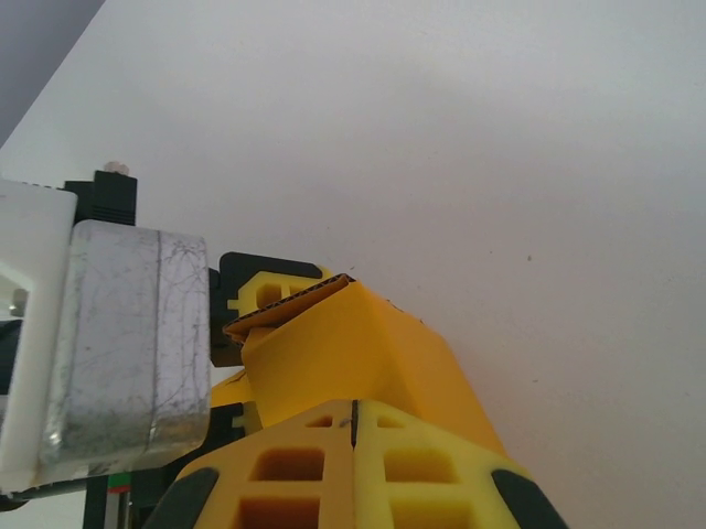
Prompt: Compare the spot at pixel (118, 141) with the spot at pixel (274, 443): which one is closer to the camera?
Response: the spot at pixel (274, 443)

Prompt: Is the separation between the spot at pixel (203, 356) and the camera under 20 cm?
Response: yes

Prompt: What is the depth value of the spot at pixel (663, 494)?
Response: about 14.8 cm

